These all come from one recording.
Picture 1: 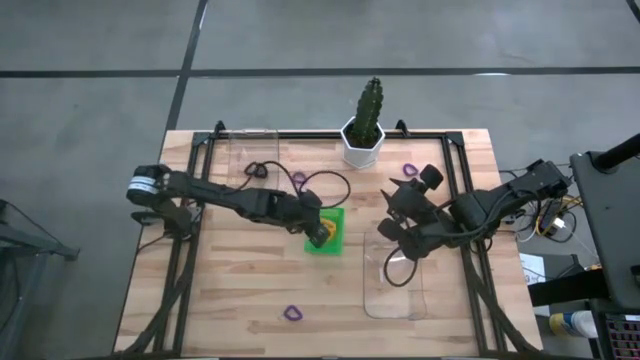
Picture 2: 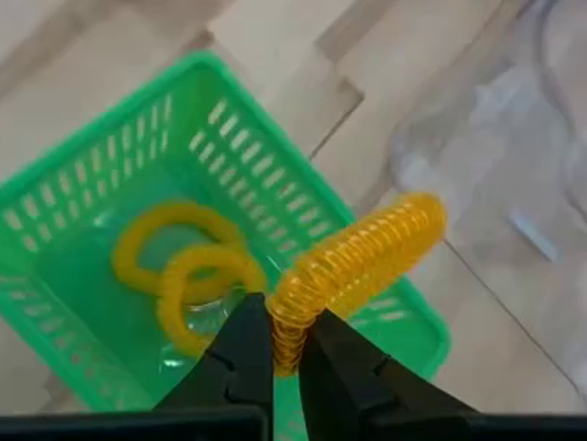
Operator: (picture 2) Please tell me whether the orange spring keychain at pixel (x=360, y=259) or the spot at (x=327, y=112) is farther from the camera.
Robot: the spot at (x=327, y=112)
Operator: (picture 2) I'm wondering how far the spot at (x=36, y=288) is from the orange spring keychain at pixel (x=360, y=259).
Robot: 14.0 cm
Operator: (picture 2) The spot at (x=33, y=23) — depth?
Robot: 20.4 cm
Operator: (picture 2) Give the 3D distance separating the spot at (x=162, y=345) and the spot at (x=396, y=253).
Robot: 12.8 cm
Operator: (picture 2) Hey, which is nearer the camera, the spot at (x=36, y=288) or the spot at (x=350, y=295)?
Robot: the spot at (x=350, y=295)
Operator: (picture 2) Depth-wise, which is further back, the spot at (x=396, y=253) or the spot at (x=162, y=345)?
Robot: the spot at (x=162, y=345)
